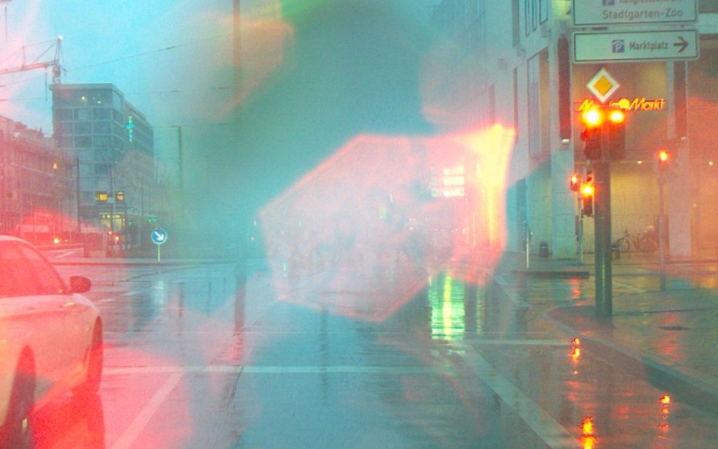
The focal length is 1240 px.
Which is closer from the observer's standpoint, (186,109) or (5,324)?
(5,324)

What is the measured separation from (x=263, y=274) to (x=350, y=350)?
18.0 meters

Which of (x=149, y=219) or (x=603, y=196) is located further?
(x=603, y=196)

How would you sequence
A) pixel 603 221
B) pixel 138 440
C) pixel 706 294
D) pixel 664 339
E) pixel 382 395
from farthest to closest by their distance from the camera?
pixel 382 395 > pixel 603 221 > pixel 706 294 > pixel 664 339 > pixel 138 440

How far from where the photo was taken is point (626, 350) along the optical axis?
47.4ft

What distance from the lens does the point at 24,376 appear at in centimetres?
802

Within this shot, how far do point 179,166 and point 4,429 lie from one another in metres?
41.6

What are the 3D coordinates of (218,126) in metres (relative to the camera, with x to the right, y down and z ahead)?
(-5.60, -3.70, 49.31)

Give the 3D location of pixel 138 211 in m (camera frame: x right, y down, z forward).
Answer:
(-8.73, -0.51, 49.04)

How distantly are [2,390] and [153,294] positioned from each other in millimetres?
41720

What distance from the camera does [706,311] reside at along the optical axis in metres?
20.3

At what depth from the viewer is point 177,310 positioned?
49.2 metres

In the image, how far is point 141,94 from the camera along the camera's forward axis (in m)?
48.8

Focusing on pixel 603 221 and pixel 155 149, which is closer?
pixel 155 149

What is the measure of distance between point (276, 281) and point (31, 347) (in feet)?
137

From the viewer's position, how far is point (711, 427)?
66.2ft

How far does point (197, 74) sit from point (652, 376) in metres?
37.9

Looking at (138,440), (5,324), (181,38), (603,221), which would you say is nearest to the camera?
(5,324)

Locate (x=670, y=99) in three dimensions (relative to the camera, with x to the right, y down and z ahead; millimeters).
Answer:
(13760, -5259, 55014)

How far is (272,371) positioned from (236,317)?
36.1 m

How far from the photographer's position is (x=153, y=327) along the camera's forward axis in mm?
49018

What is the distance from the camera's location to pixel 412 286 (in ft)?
219

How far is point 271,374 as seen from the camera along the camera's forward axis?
1327 centimetres
